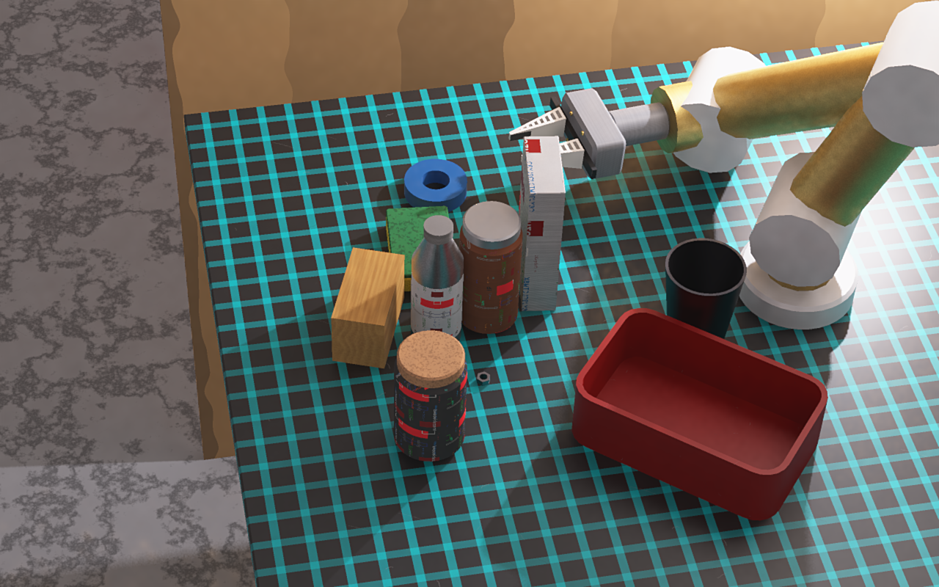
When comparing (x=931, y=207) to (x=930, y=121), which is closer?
(x=930, y=121)

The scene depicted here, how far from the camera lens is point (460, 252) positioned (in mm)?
2178

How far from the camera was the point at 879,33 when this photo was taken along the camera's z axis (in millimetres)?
2802

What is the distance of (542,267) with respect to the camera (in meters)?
2.240

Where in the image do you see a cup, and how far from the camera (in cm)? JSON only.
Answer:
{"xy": [703, 284], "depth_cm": 224.9}

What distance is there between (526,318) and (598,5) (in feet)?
1.849

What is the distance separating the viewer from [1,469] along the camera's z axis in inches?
123.05

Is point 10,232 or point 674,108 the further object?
point 10,232

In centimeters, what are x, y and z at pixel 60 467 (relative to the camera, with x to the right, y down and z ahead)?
(-60.4, 25.6, 313.2)

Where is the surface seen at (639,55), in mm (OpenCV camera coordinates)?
(220, -309, 2748)

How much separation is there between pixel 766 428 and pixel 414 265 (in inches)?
15.70

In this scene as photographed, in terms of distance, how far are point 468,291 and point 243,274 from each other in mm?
263

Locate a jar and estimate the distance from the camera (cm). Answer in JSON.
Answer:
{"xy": [491, 266], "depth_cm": 218.2}

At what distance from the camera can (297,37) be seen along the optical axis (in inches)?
103.03

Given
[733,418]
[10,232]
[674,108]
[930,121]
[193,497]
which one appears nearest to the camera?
[930,121]

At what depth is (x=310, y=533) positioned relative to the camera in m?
2.069

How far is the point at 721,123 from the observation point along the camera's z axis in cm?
235.1

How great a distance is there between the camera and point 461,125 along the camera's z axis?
8.189ft

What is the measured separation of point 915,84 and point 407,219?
0.605 meters
